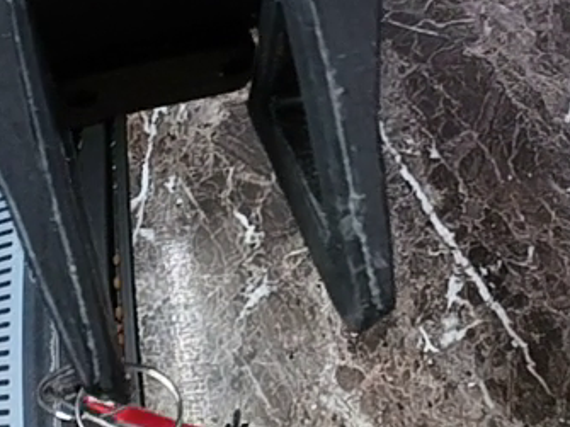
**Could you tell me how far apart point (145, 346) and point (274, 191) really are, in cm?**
13.5 centimetres

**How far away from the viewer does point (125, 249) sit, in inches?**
15.7 inches

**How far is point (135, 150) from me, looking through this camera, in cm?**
43.2 centimetres

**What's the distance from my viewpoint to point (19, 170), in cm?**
8.2 centimetres

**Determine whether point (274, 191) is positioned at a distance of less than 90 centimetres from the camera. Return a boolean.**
true

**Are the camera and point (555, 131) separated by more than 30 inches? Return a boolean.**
false

